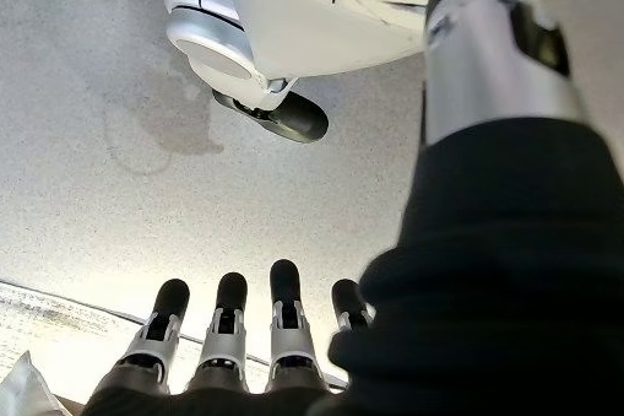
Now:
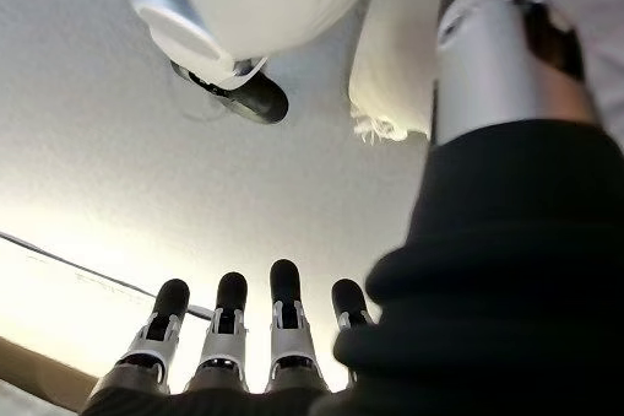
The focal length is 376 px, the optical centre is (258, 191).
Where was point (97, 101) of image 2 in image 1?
[227, 175]
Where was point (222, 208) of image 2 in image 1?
[345, 267]
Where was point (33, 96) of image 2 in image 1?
[166, 175]
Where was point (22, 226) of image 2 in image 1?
[144, 304]
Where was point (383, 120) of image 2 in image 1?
hidden
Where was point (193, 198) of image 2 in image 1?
[316, 260]
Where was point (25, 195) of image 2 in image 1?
[149, 273]
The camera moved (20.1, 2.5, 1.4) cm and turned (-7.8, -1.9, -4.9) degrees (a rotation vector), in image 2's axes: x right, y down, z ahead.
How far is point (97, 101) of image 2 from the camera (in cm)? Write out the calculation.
In image 1: (227, 175)
Lens distortion: small
Without the rotation = (227, 175) rotated by (7.8, 1.9, 4.9) degrees = (243, 121)
Shift in x = 243 - 97 = 146 px
Pixels from centre = 243 - 258 = -15 px
Depth = (focal length · move right - pixels from centre · move ahead) / shift = (376 · 20.1 - (-15) · 1.4) / 146 = (7557.6 - (-21)) / 146 = 7578.6 / 146 = 51.9 cm
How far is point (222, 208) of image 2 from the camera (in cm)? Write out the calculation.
In image 1: (345, 267)
Lens distortion: small
Without the rotation = (345, 267) rotated by (7.8, 1.9, 4.9) degrees = (352, 223)
Shift in x = 352 - 222 = 130 px
Pixels from centre = 352 - 258 = 94 px
Depth = (focal length · move right - pixels from centre · move ahead) / shift = (376 · 20.1 - 94 · 1.4) / 130 = (7557.6 - 131.6) / 130 = 7426 / 130 = 57.1 cm
